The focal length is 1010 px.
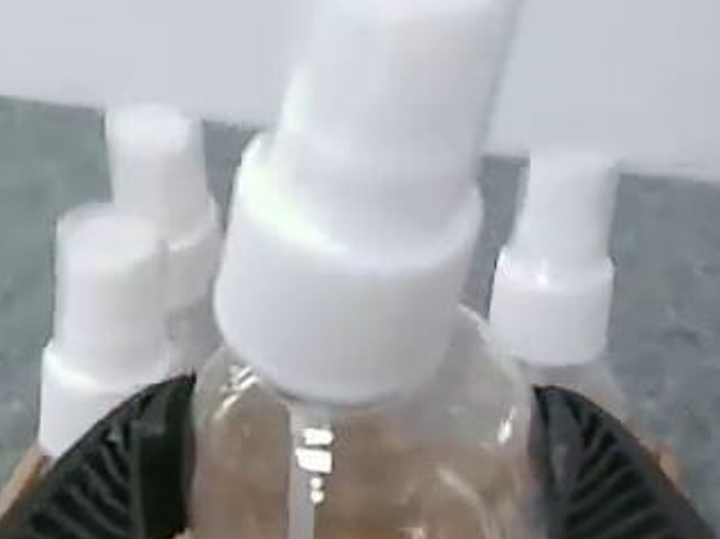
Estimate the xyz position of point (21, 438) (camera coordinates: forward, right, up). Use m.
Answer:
(0.375, -0.120, -0.060)

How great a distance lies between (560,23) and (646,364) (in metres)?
0.175

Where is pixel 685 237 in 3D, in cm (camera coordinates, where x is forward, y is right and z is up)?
(46.2, 15.0, 1.4)

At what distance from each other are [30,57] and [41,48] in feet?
0.033

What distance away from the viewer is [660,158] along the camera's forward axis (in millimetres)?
513

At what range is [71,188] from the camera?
496 mm

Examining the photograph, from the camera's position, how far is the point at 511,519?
120 mm

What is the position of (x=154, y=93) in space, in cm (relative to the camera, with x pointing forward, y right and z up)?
(55.4, -11.2, 9.6)

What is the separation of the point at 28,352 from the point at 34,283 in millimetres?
45

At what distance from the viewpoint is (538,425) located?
12.1 cm

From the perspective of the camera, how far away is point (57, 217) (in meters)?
0.478

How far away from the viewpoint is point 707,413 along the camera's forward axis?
39.0cm

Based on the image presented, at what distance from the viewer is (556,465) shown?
0.112m

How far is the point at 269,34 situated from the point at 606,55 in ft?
0.561

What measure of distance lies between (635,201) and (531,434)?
0.384m

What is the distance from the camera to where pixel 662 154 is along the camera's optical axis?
51.1cm

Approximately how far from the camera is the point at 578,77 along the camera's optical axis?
499 mm
